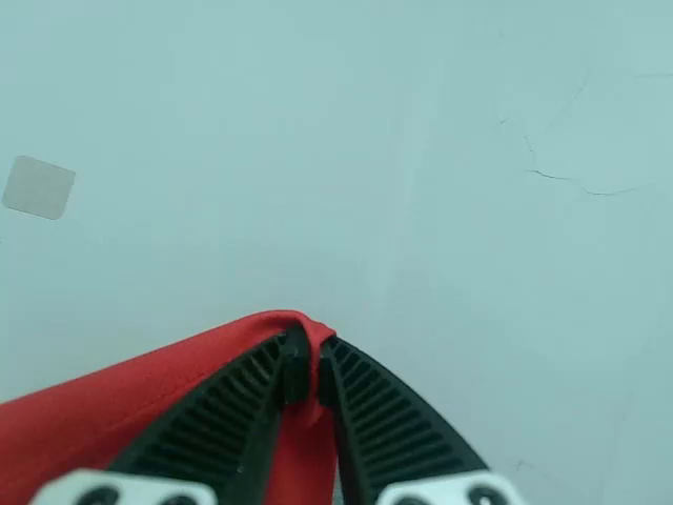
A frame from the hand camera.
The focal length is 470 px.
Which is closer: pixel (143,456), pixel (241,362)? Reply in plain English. For pixel (143,456) versus pixel (241,362), closer to the camera is pixel (143,456).
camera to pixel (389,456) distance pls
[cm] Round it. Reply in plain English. The camera depth at pixel (389,456) is 8 cm.
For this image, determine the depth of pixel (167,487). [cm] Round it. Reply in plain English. From the lens, pixel (167,487) is about 7 cm away.
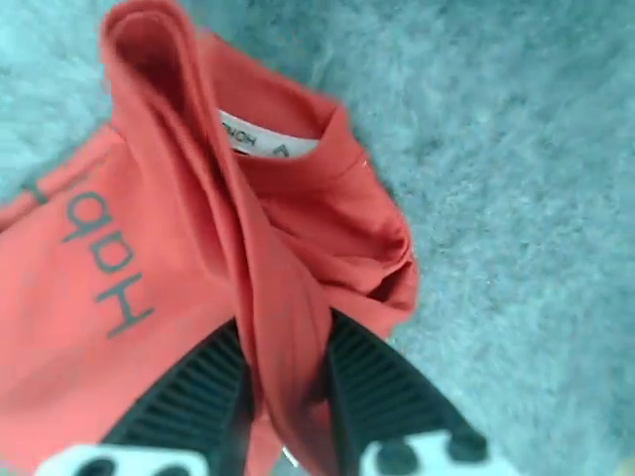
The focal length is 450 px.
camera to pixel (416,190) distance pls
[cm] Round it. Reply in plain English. The camera depth at pixel (416,190) is 17 cm.
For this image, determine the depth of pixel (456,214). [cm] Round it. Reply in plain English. From the lens, pixel (456,214) is about 18 cm away.
